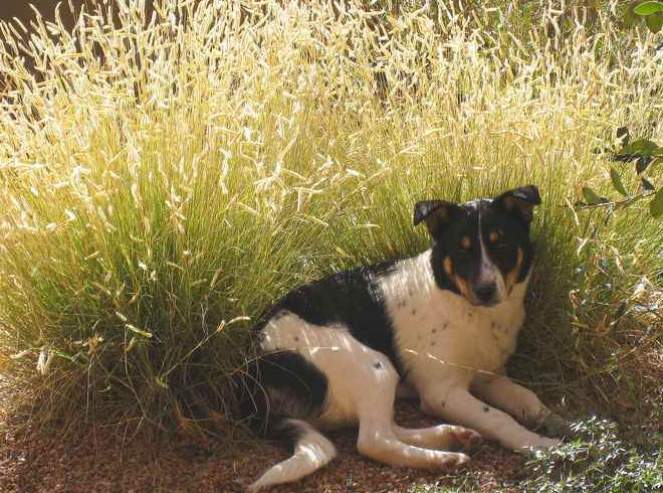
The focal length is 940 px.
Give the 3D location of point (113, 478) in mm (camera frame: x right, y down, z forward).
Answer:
(-766, 812, 3307)

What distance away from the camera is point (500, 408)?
3846 millimetres

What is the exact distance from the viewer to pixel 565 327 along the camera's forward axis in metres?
3.97

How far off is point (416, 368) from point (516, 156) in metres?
1.06

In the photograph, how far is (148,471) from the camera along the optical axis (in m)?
3.34

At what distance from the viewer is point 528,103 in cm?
390

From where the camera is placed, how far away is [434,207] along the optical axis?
3.59 metres

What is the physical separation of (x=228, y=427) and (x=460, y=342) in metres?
0.99

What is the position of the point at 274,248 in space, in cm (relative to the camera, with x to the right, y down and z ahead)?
(-22, 1, 373)

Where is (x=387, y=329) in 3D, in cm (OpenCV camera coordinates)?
(23, 34, 386)

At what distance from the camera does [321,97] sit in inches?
167

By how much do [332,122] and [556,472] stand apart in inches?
73.3

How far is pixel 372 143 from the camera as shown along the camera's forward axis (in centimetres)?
428

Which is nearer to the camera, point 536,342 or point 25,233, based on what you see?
point 25,233

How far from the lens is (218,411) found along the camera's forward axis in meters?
3.60

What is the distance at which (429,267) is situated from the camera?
12.6ft

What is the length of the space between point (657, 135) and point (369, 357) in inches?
68.4

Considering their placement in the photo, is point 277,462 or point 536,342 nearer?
point 277,462

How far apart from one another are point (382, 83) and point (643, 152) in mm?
2299

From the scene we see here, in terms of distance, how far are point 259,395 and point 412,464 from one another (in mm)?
628
